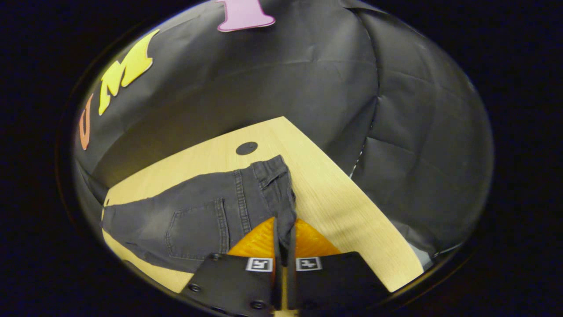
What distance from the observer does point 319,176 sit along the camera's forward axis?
209 millimetres

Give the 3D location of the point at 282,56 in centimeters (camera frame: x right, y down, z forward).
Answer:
(0.2, -34.2, 28.8)

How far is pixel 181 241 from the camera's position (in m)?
0.123

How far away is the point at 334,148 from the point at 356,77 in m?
0.326

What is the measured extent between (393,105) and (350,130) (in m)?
0.227

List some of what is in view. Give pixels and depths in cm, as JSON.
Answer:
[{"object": "dark grey jeans", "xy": [198, 215], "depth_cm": 16.0}, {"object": "wooden table", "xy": [334, 207], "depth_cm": 16.0}]

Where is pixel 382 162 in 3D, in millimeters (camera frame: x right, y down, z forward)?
(469, 1, 537)

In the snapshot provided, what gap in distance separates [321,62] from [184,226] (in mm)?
553

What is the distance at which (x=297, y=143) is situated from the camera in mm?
298

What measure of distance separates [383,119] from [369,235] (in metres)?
0.533

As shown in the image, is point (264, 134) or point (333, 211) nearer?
point (333, 211)

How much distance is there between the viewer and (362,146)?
0.582m

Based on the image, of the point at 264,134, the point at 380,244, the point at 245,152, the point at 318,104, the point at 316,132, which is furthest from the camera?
the point at 316,132

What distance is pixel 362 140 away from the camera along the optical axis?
1.806ft

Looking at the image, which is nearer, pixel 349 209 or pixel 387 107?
pixel 349 209

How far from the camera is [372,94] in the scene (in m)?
0.391

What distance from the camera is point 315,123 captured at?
17.79 inches

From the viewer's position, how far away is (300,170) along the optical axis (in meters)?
0.229
